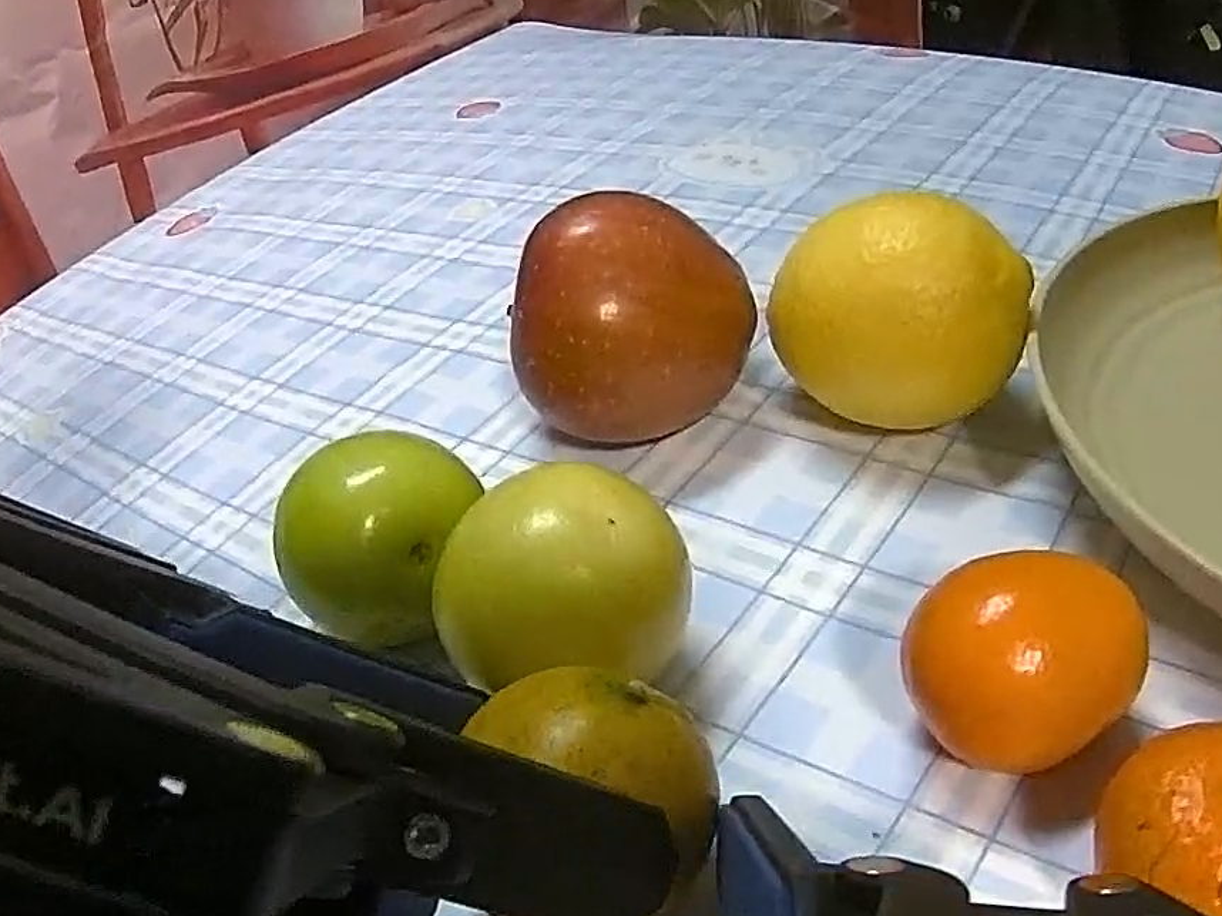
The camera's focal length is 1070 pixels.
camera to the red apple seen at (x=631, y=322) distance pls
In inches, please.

Somewhere near 9.4 in.

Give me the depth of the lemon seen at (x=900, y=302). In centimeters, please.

Roughly 21.8 cm from the viewpoint.

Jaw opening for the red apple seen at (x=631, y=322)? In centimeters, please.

Approximately 5.7 cm.

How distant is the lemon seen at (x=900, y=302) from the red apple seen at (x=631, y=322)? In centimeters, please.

Best guess: 6.1 cm.

